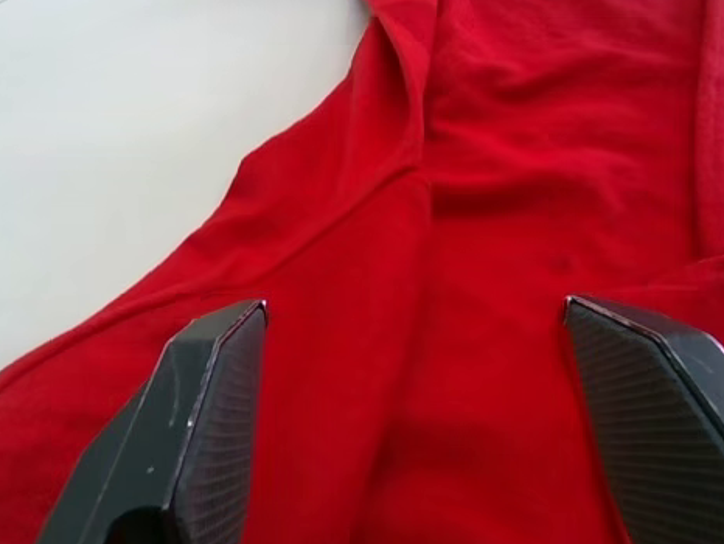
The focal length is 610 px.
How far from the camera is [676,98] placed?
0.682ft

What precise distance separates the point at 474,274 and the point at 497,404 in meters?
0.042

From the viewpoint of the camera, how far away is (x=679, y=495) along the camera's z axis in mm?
67

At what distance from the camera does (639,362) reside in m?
0.074

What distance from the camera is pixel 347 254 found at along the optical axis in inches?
5.86

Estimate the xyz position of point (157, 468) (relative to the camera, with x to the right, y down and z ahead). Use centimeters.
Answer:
(-2.0, 1.9, 5.9)

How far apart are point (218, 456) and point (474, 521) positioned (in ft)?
0.217

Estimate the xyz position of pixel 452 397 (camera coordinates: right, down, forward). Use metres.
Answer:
(0.019, 0.026, 0.127)

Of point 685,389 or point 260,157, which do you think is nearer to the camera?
point 685,389

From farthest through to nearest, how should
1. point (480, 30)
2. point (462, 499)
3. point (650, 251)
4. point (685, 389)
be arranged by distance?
1. point (480, 30)
2. point (650, 251)
3. point (462, 499)
4. point (685, 389)

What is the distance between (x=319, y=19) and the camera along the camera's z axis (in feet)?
0.913

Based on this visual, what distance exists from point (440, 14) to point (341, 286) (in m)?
0.154

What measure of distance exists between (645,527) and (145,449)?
0.191ft

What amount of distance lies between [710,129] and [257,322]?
167mm

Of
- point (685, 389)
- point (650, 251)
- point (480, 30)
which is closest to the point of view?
point (685, 389)

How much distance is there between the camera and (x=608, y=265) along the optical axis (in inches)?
6.29

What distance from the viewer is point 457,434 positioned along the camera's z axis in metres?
0.120

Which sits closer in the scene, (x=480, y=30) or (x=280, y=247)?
(x=280, y=247)

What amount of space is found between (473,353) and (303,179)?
3.45 inches

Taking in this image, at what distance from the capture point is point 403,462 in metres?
0.124

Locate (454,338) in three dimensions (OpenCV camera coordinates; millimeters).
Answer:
(21, 15, 142)

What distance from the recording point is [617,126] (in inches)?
7.76

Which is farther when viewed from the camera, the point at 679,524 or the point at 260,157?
the point at 260,157
